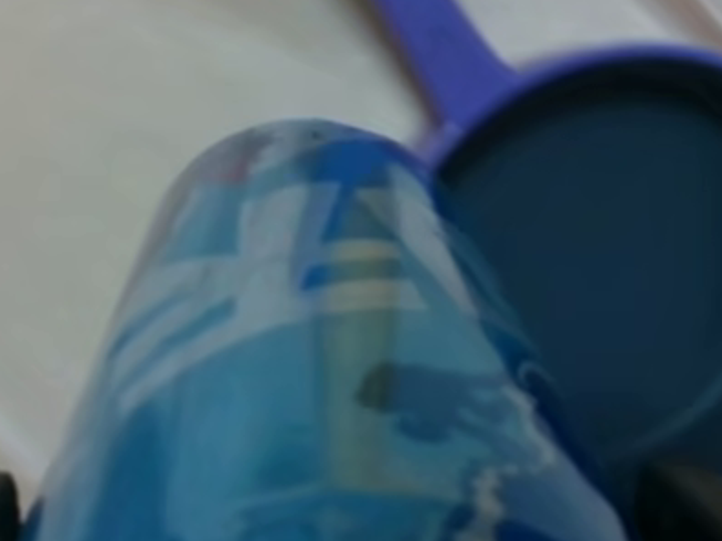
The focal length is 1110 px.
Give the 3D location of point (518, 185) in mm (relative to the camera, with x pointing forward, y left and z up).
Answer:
(351, -49, 27)

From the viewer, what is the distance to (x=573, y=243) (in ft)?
1.18

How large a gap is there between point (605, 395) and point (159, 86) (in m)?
0.18

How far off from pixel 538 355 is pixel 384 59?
10.8cm

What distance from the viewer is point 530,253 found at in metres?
0.36

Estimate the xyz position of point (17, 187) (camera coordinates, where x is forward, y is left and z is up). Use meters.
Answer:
(0.321, 0.101, 0.024)

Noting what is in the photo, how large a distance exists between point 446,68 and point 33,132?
0.393 ft

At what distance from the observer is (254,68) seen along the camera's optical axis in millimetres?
327

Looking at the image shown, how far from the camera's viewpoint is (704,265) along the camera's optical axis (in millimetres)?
370

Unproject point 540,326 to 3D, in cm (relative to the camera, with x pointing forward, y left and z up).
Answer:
(36.3, -5.7, -1.8)

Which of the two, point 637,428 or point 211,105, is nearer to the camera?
point 211,105

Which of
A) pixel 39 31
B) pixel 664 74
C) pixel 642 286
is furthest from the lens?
pixel 642 286

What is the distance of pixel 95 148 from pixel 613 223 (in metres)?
0.16

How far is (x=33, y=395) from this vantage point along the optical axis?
33.7cm

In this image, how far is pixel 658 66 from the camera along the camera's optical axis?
0.33 m

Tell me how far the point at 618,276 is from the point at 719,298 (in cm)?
3.6

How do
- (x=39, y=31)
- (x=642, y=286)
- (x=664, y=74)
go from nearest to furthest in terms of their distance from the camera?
(x=39, y=31)
(x=664, y=74)
(x=642, y=286)

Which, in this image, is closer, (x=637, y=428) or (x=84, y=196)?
(x=84, y=196)

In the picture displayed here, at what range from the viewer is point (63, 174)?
323 millimetres

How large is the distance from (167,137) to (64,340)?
2.74 inches

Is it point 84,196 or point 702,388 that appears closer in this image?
point 84,196

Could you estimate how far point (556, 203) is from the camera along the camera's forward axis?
0.35m

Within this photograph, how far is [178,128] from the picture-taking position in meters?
0.33
